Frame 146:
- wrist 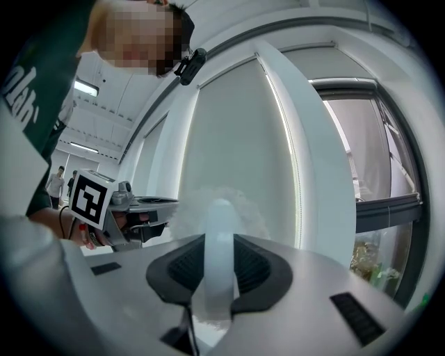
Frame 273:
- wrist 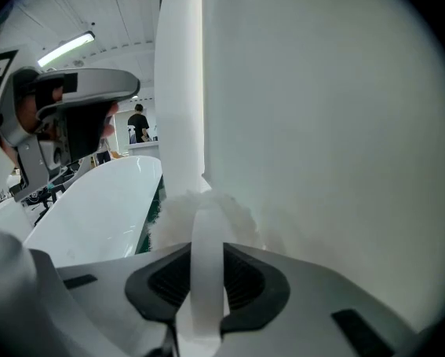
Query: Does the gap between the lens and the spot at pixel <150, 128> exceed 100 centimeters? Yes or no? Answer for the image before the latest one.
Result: Yes
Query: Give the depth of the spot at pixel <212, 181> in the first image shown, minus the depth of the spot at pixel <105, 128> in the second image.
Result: 49.1 centimeters
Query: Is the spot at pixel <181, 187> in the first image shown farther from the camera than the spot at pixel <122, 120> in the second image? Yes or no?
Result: No
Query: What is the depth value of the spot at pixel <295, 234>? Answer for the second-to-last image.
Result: 31.1 centimeters
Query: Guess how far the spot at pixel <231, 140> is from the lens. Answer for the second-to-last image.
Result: 57.2 centimeters
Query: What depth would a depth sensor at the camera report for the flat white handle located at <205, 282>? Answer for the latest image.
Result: 7.6 centimeters
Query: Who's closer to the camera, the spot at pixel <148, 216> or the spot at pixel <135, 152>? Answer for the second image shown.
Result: The spot at pixel <148, 216>
